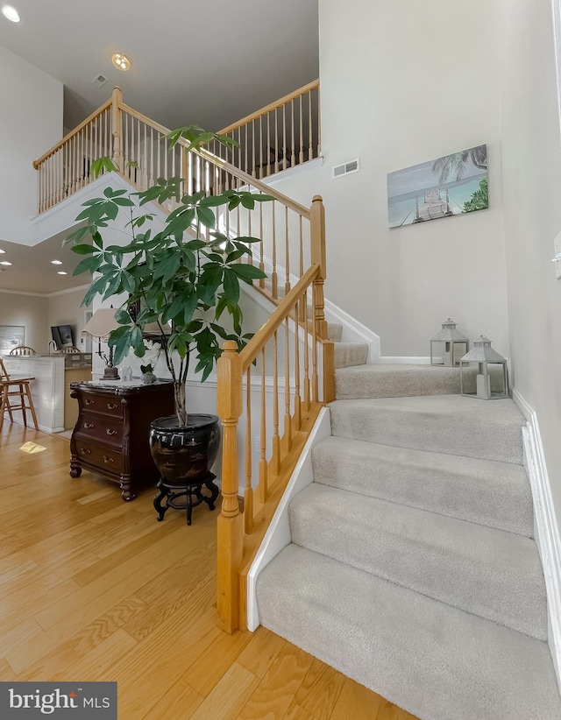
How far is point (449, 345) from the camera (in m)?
2.395
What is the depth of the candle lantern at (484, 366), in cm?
193.3
